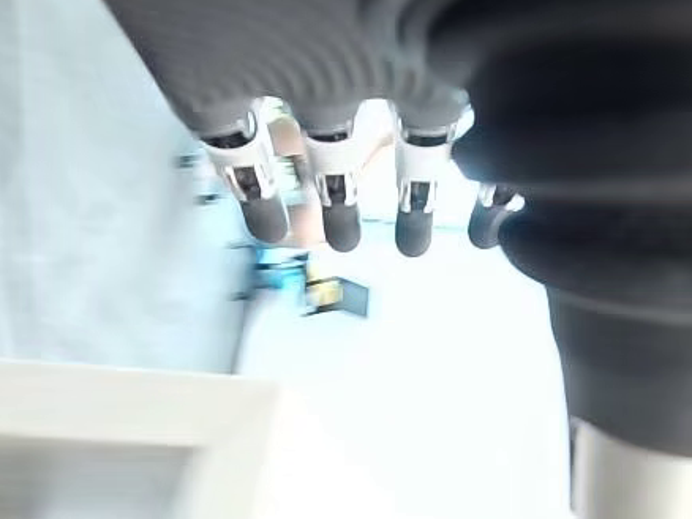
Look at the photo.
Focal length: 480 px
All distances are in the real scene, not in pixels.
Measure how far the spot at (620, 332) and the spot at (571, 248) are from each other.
About 1.3 centimetres.

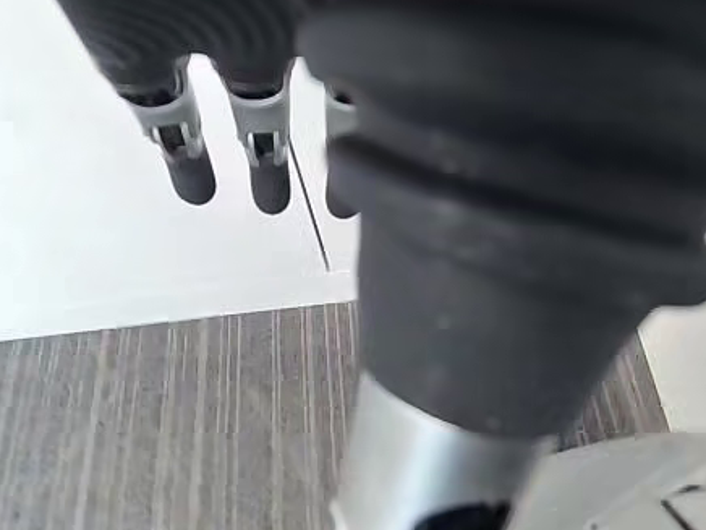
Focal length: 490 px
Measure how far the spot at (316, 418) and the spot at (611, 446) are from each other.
About 52.3 centimetres.

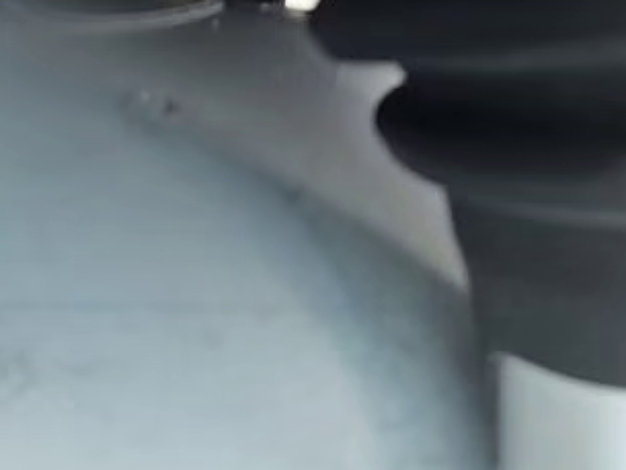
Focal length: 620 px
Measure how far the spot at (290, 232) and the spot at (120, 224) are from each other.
About 1.9 centimetres.

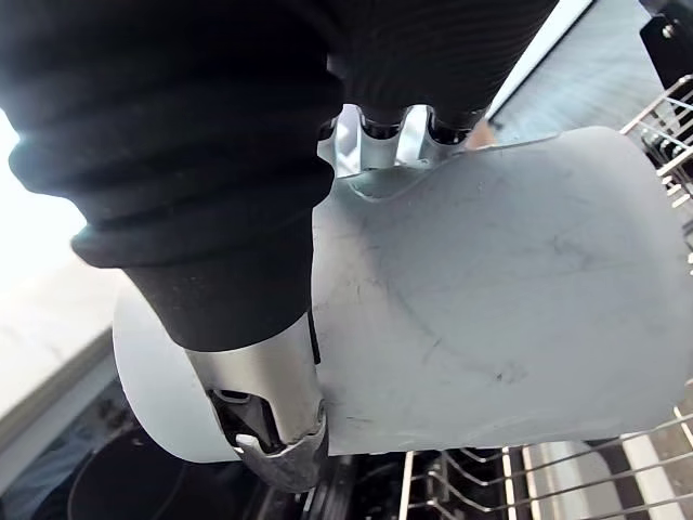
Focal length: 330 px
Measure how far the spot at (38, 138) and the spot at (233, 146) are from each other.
About 2.6 centimetres.

